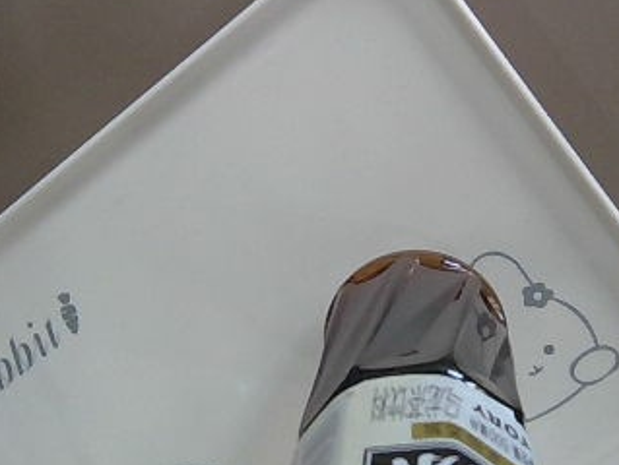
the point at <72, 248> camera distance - 36.2 centimeters
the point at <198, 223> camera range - 35.0 centimeters
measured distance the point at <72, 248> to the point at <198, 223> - 5.4 centimeters
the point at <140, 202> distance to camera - 35.3 centimeters
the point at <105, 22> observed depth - 34.7 centimeters
